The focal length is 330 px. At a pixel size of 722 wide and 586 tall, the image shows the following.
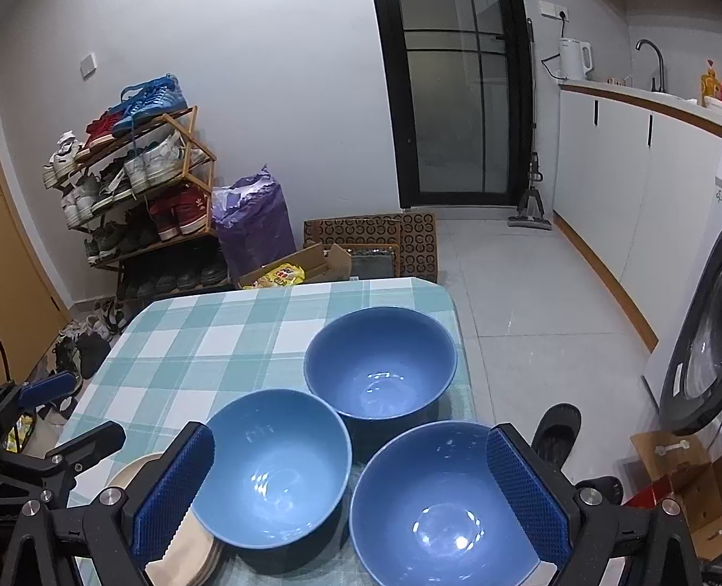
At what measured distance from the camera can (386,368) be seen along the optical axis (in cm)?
43.0

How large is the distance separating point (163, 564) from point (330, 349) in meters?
0.34

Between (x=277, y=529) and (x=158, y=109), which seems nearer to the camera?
(x=277, y=529)

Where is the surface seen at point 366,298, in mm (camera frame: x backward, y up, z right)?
(-590, -9, 10)

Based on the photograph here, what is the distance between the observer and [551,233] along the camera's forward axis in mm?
1667

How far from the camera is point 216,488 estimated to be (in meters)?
0.27

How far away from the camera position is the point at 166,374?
48.9 centimetres

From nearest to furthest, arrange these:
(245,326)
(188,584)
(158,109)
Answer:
(188,584) → (245,326) → (158,109)

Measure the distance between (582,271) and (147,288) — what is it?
195.1 cm

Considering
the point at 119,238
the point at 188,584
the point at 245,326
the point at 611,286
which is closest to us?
the point at 188,584

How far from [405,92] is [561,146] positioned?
35.48 inches

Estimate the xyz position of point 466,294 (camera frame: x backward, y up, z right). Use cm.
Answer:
(-129.1, -0.2, 42.3)

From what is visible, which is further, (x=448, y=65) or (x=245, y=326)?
(x=448, y=65)

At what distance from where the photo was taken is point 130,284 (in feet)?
3.97

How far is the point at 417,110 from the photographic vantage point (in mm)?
1556

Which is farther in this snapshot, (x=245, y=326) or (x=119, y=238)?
(x=119, y=238)

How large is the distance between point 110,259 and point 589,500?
149.5cm

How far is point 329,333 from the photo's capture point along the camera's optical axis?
0.41m

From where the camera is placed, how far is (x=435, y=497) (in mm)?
275

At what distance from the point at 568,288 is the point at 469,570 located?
4.472 feet

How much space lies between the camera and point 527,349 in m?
1.02

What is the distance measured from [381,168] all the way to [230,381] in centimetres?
92.8

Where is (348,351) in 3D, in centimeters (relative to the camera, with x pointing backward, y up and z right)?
(-42.3, -7.5, -1.7)
